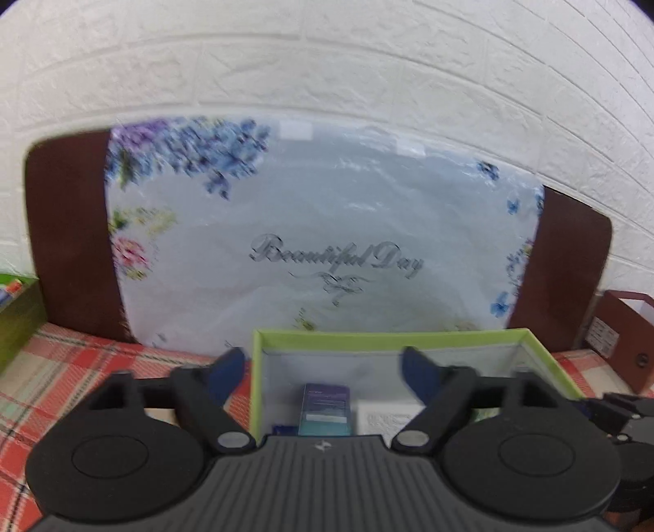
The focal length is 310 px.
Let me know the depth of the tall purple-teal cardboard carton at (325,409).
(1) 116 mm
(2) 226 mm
(2) 226 mm

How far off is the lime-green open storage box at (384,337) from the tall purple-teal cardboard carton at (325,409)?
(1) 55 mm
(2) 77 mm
(2) 77 mm

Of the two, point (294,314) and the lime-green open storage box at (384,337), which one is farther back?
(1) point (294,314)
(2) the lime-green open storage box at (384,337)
(1) point (294,314)

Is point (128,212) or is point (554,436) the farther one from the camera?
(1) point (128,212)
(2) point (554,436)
(1) point (128,212)

